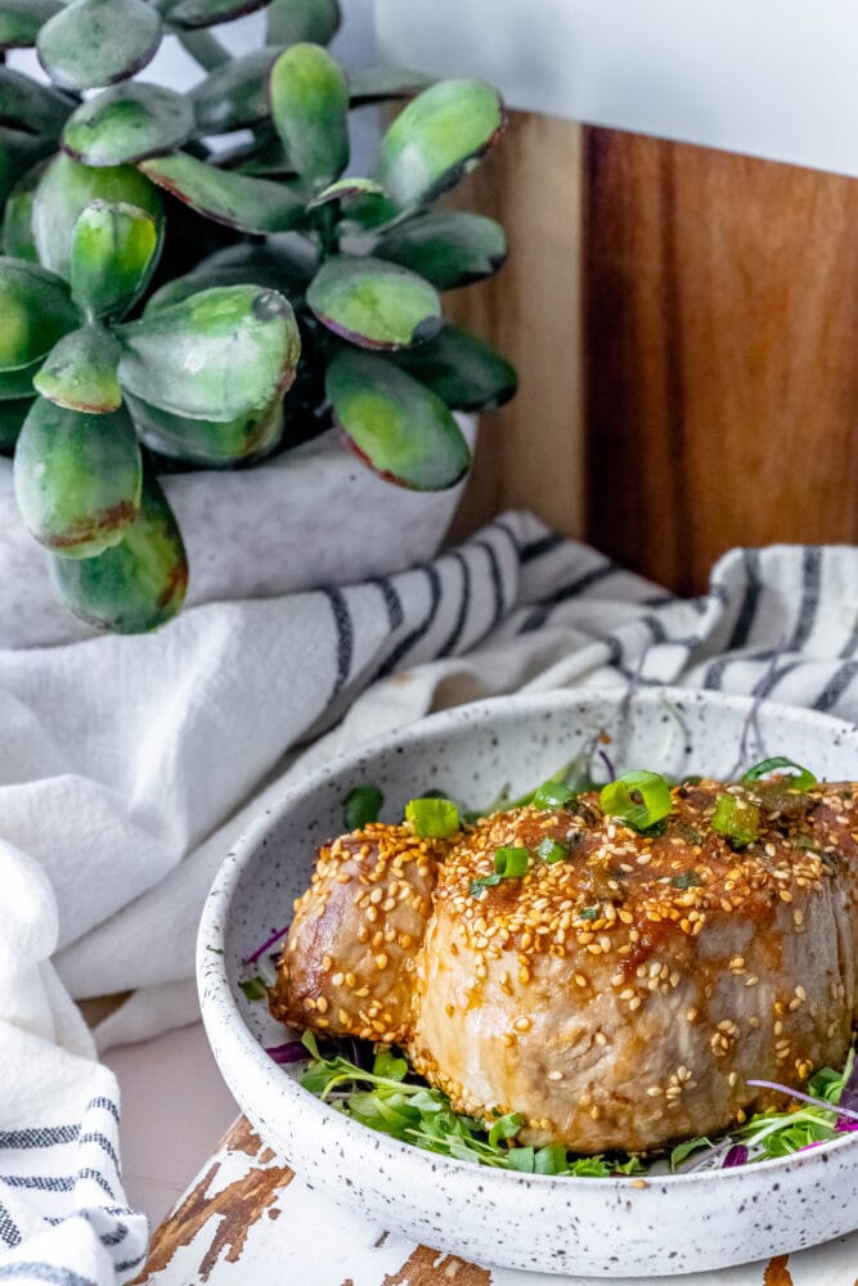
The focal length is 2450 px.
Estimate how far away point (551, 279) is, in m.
0.821
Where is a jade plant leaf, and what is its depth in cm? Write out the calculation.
Position in the image: (212, 353)
Edge pixels: (120, 369), (299, 338)
Size in pixels = √((299 - 120)² + (369 - 338)²) = 182 px
Real size ≈ 4.7 cm
Distance from the camera = focal length × real size / size in pixels = 2450 × 4.7 / 182 = 63.3 cm
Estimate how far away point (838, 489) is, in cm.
78.0
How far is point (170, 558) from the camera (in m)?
0.675
